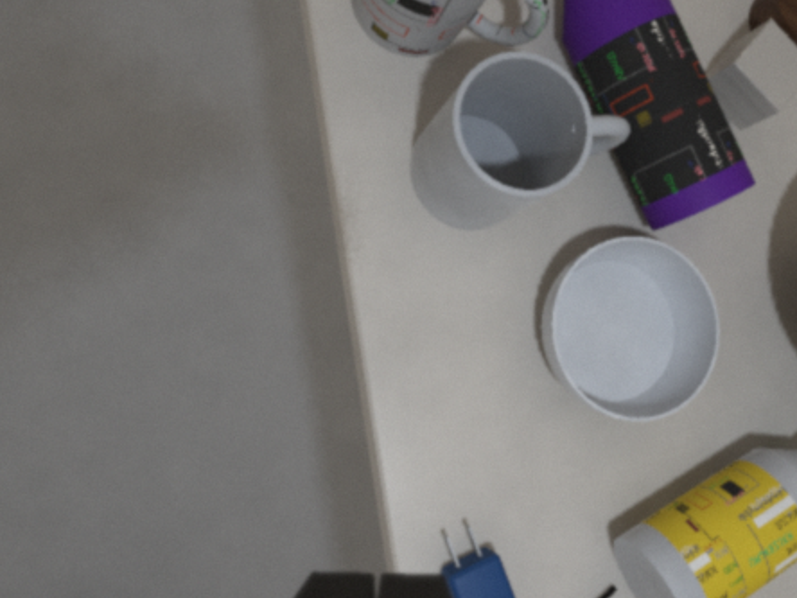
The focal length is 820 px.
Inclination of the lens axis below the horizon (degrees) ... 78
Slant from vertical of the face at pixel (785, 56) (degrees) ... 90
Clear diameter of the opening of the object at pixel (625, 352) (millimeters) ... 95
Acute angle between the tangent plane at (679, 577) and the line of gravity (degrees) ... 70
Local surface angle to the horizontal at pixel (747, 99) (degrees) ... 90
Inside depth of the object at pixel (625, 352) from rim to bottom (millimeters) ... 32
